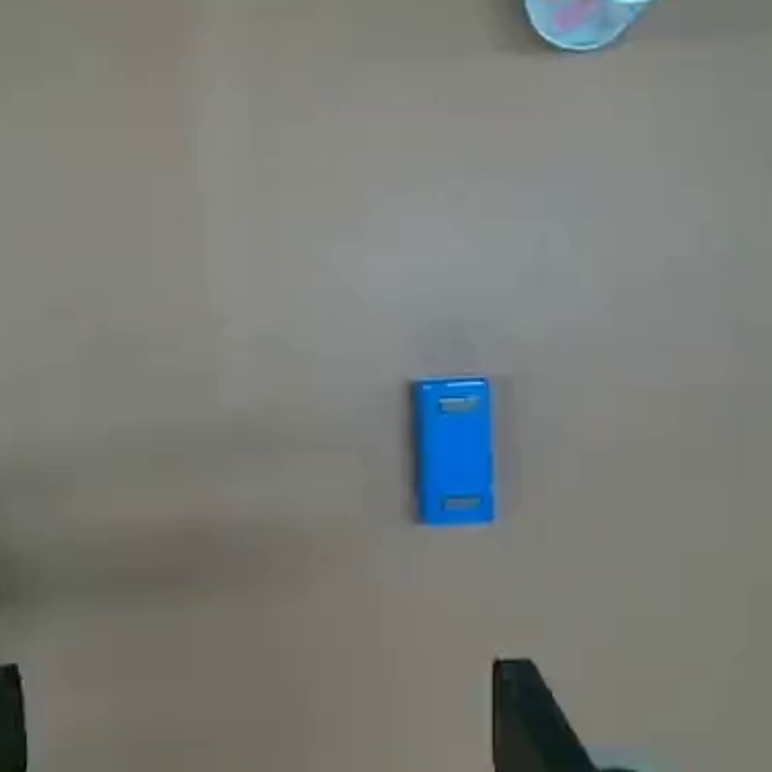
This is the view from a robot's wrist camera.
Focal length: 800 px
i need the depth for the blue eraser located at (454, 405)
Report lengths in metres. Leave out the unit.
Answer: 0.579
What's the biggest dimension of the blue eraser located at (454, 405) (metres)? Leave out the unit.
Answer: 0.108
Looking at the picture, what's the actual width of the blue eraser located at (454, 405) (metres)? Leave out the unit.
Answer: 0.055
